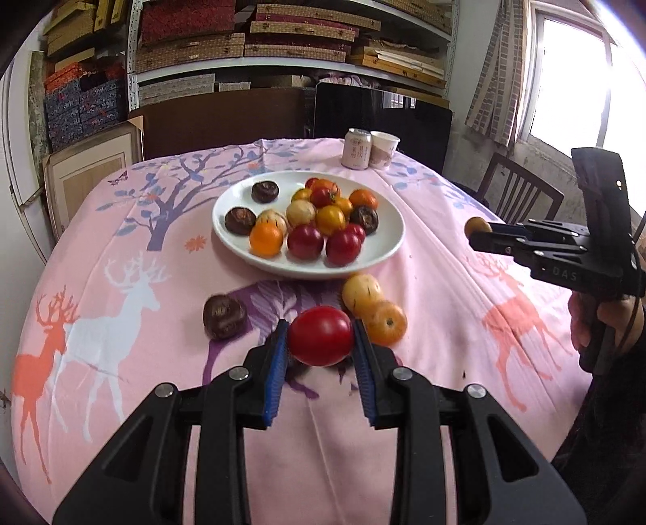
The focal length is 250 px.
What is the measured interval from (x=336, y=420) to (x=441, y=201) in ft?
1.467

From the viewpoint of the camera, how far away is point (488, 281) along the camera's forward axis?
0.297 meters

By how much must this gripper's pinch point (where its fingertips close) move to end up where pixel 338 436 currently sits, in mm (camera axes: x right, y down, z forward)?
(15, 93, 23)

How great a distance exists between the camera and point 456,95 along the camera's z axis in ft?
4.056

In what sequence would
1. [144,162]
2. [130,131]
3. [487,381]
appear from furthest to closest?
1. [130,131]
2. [144,162]
3. [487,381]

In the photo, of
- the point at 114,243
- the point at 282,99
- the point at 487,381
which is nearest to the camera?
the point at 487,381

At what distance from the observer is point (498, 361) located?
0.655 feet

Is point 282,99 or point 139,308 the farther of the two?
point 282,99

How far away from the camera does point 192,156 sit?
0.526 m

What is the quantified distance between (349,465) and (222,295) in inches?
7.12

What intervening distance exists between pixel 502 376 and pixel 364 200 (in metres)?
0.289

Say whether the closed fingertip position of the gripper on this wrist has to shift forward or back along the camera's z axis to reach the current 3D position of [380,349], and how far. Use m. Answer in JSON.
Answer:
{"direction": "back", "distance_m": 0.035}

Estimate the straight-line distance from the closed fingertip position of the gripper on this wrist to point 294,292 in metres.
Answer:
0.128

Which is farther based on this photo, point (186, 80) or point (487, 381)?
point (186, 80)

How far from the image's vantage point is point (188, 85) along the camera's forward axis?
2.742ft

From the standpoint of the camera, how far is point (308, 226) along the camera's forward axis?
0.884ft

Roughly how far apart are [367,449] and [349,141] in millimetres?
557

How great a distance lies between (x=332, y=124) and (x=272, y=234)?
1.099 m

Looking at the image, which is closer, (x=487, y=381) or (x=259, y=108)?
(x=487, y=381)

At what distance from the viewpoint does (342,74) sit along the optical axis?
1099 millimetres

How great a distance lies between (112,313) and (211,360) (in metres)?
0.132

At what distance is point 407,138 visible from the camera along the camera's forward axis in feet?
4.258

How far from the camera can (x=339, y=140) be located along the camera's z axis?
0.714 meters

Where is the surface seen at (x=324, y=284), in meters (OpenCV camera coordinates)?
(0.005, 0.020, 0.270)

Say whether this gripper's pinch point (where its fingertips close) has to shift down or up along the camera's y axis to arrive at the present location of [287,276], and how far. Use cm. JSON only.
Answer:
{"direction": "up", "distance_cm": 2.4}

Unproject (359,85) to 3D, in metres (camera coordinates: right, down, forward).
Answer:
(0.231, -1.041, 1.143)

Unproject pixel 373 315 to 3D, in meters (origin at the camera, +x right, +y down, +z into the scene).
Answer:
(0.046, 0.042, 0.207)
